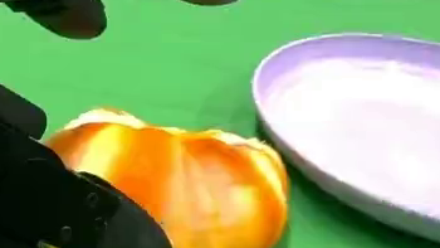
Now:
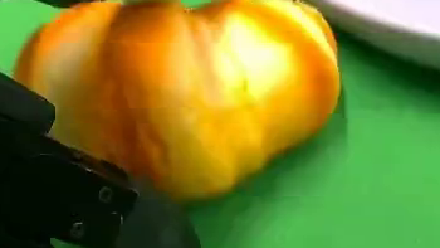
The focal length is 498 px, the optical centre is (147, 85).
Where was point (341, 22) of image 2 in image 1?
[294, 163]
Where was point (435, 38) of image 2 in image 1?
[363, 193]
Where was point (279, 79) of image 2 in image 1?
[242, 211]
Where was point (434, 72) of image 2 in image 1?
[361, 216]
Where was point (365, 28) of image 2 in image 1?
[312, 172]
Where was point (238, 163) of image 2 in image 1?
out of view
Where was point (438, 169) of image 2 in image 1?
out of view
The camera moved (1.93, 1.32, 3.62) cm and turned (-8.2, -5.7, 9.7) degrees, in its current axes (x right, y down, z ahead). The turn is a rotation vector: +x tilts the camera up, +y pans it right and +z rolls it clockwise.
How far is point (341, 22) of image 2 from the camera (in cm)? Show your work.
Match in image 1: (294, 163)
Lens distortion: small
With the camera's turn undone = (294, 163) rotated by (8.2, 5.7, -9.7) degrees = (353, 62)
Shift in y = 62 - 22 = 40 px
Pixels from centre = 62 - 85 = -23 px
Depth = (focal length * move down - pixels from centre * move ahead) / shift = (498 * 1.32 - (-23) * 3.62) / 40 = (657.36 - (-83.26)) / 40 = 740.62 / 40 = 18.5 cm
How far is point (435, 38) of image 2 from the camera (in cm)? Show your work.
Match in image 1: (363, 193)
Lens distortion: small
With the camera's turn undone = (363, 193) rotated by (8.2, 5.7, -9.7) degrees = (430, 81)
Shift in y = 81 - 38 = 43 px
Pixels from centre = 81 - 85 = -4 px
Depth = (focal length * move down - pixels from centre * move ahead) / shift = (498 * 1.32 - (-4) * 3.62) / 43 = (657.36 - (-14.48)) / 43 = 671.84 / 43 = 15.6 cm
